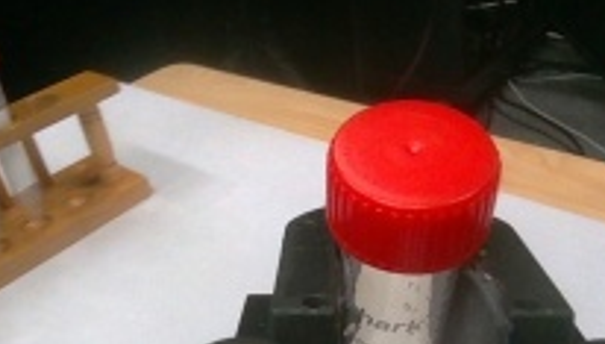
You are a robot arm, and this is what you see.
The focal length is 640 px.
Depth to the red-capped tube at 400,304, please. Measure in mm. 71 millimetres
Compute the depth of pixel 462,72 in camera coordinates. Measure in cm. 169.4 centimetres
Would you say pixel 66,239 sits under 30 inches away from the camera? Yes
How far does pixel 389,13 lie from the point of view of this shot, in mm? 1567 millimetres
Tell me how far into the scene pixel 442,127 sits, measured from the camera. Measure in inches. 2.7 inches
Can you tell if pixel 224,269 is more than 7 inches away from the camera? Yes
